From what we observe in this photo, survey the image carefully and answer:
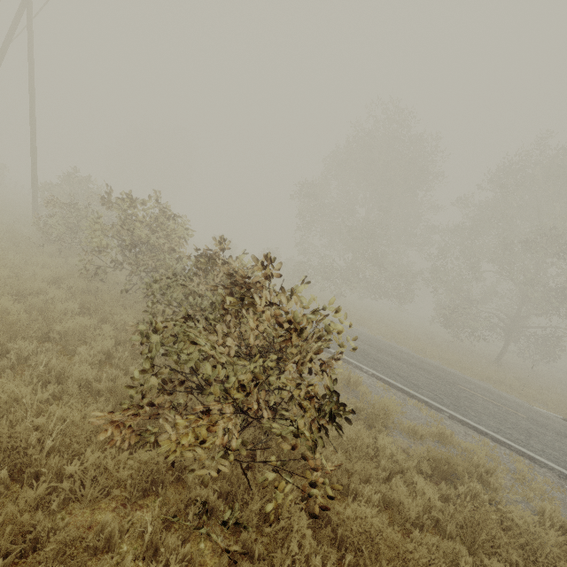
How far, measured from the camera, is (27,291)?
21.9 ft

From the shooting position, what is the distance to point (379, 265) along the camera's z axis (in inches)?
914

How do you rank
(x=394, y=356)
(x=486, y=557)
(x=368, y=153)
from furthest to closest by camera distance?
(x=368, y=153) > (x=394, y=356) > (x=486, y=557)

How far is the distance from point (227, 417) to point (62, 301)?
20.4 feet

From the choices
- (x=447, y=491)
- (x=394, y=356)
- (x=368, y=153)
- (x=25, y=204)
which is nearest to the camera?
(x=447, y=491)

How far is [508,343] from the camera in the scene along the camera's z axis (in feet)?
74.1

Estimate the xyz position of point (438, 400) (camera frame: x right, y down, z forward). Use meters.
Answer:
(4.98, 3.78, 9.12)

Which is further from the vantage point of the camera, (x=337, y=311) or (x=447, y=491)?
(x=447, y=491)

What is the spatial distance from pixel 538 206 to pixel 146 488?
26.6m

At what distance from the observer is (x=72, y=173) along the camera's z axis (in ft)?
55.8

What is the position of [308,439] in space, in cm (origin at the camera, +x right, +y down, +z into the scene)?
(26, 159, 289)

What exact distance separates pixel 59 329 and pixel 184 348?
3805mm

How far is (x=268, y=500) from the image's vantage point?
349 centimetres

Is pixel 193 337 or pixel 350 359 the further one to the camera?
pixel 350 359

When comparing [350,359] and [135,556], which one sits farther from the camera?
[350,359]

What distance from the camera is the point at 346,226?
25156 millimetres

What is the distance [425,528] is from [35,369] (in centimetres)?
625

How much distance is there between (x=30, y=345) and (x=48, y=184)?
54.9 ft

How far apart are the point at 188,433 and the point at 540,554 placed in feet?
18.2

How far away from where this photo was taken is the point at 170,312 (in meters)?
3.52

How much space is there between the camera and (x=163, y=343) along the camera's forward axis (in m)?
3.38

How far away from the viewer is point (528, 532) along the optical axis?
4.48 meters
